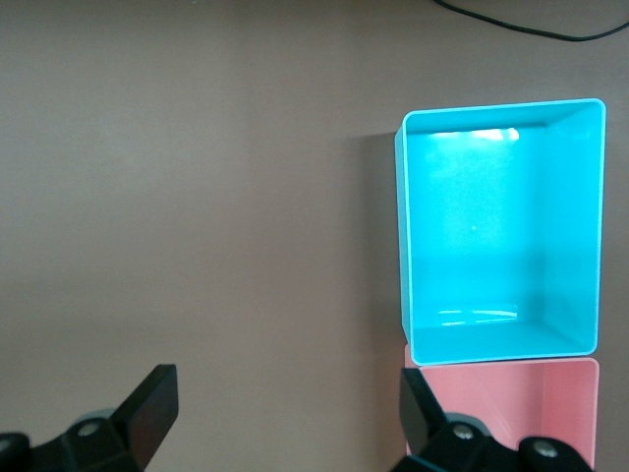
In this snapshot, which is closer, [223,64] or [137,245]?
[223,64]

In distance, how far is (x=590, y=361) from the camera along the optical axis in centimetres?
50.2

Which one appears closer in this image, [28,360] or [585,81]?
[585,81]

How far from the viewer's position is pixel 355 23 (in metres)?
0.53

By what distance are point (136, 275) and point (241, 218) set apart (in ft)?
0.61

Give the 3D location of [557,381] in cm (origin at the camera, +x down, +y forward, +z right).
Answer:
(21.6, 56.7, 36.3)

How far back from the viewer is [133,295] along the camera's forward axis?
0.59 metres

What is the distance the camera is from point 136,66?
1.785 ft

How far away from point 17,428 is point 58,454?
28.13 inches

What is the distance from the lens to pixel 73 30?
1.768 ft

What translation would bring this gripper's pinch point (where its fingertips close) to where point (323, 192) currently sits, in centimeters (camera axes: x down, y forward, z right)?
(-12.7, 40.1, 2.1)

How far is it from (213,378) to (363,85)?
503 mm

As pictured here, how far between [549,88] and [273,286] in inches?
19.57

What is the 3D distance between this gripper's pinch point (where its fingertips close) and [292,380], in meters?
0.47

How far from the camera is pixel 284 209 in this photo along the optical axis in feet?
1.86

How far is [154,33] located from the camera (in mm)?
538

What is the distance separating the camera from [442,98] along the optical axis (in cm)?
54.6

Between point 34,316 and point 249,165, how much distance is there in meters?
0.42

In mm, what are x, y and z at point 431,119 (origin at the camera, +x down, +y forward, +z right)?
(-152, 490, 148)

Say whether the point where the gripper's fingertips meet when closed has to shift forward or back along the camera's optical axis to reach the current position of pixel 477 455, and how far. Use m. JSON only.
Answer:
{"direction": "back", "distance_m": 0.068}

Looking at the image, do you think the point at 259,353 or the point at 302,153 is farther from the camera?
the point at 259,353

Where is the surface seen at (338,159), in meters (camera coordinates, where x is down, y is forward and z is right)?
(-0.114, 0.558, 0.032)

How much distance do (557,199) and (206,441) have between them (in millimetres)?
657

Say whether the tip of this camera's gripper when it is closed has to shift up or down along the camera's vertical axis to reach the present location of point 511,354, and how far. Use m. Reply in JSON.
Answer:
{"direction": "down", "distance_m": 0.092}

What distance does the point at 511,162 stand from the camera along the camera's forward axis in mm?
558
